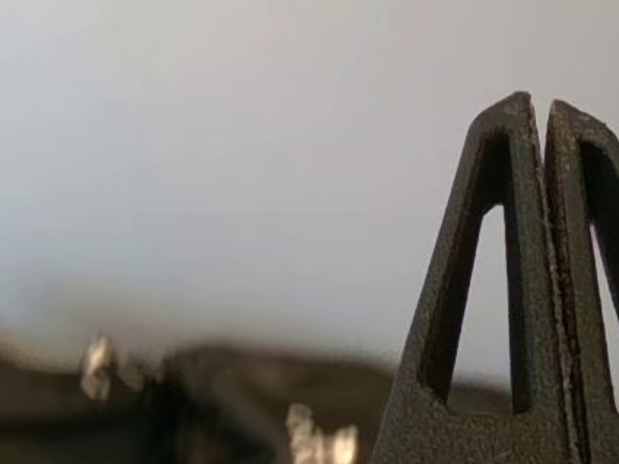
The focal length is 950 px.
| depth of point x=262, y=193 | 77 cm |
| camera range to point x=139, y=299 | 87 cm |
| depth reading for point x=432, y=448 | 8 cm |
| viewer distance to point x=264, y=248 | 81 cm |
